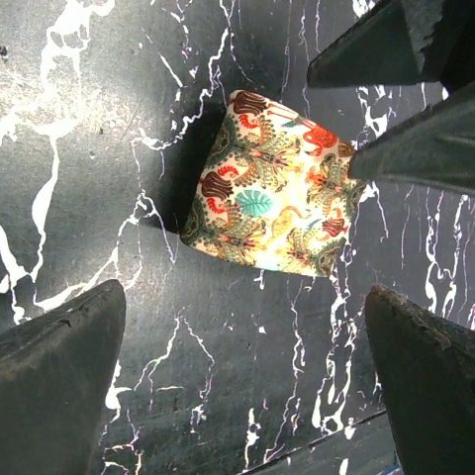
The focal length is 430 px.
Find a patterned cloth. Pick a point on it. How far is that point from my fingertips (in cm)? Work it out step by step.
Where the fingertips would meet: at (243, 292), depth ≈ 14.9 cm
Patterned cloth: at (277, 197), depth ≈ 19.1 cm
Ahead = object depth - fingertip depth = 19.1 - 14.9 = 4.2 cm
Right of the fingertips ≈ 1.4 cm
Down from the fingertips ≈ -3.7 cm
Distance = √(ahead² + right² + down²) = √(4.2² + 1.4² + (-3.7)²) = 5.8 cm
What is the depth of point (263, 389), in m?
0.281
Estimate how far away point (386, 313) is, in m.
0.125
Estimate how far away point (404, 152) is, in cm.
16.8
